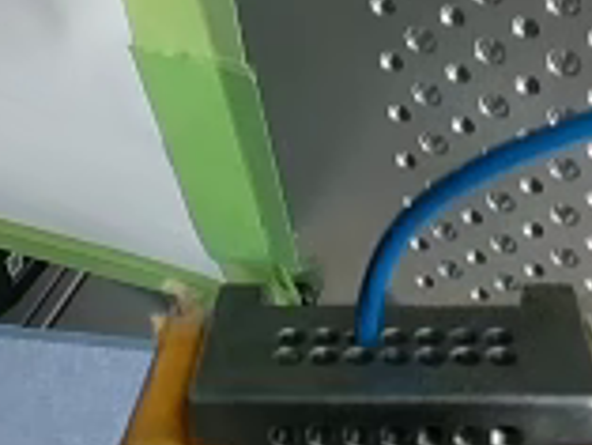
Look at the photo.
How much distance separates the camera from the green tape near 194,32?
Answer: 34.5 cm
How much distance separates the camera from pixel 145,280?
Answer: 49.4 cm
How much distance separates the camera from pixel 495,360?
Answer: 11.6 cm
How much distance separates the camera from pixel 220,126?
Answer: 37.3 cm
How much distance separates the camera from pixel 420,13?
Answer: 30.1 cm
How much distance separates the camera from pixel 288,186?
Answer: 38.7 cm
